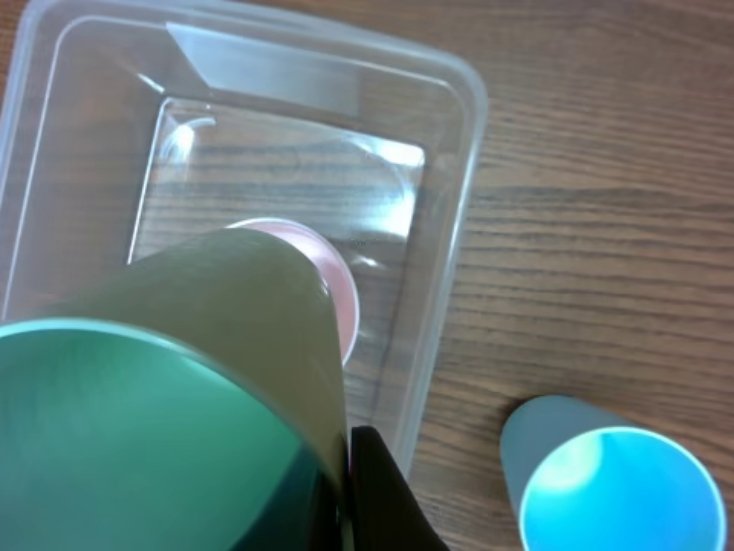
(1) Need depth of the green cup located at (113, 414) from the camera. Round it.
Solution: 13 centimetres
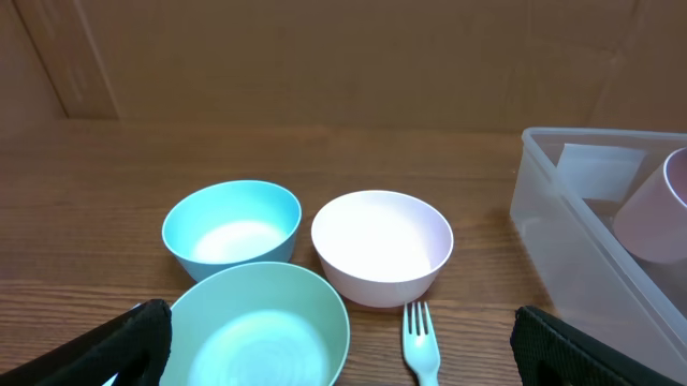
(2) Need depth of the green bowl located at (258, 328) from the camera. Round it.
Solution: 26 centimetres
